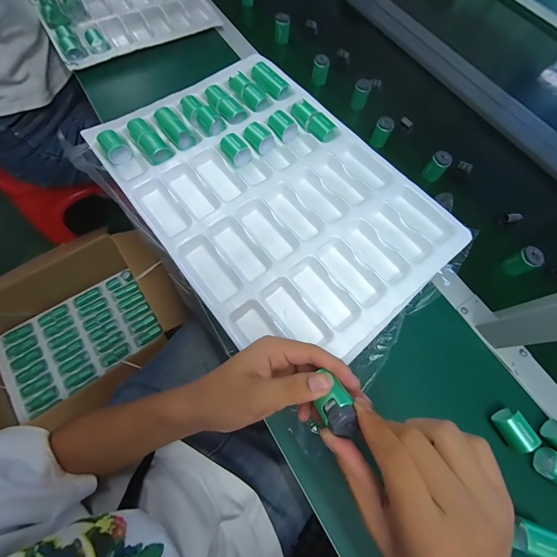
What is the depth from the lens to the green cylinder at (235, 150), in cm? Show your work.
Opposite edges: (224, 136), (247, 163)
True span across the line of sight ≈ 5.1 cm
Span in pixels = √((247 - 224)² + (163 - 136)²) = 35 px
Focal length ≈ 270 px
Depth = focal length · true span / span in pixels = 270 · 5.1 / 35 = 39.3 cm
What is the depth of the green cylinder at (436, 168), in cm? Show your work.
Opposite edges: (447, 152), (425, 181)
True span across the line of sight ≈ 6.1 cm
Span in pixels = √((447 - 425)² + (181 - 152)²) = 36 px
Depth = focal length · true span / span in pixels = 270 · 6.1 / 36 = 45.8 cm
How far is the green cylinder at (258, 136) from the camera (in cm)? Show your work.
Opposite edges: (248, 125), (271, 150)
True span across the line of sight ≈ 5.0 cm
Span in pixels = √((271 - 248)² + (150 - 125)²) = 34 px
Depth = focal length · true span / span in pixels = 270 · 5.0 / 34 = 39.7 cm
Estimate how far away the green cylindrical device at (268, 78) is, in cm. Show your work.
Opposite edges: (253, 66), (284, 94)
True span across the line of sight ≈ 6.8 cm
Span in pixels = √((284 - 253)² + (94 - 66)²) = 42 px
Depth = focal length · true span / span in pixels = 270 · 6.8 / 42 = 43.7 cm
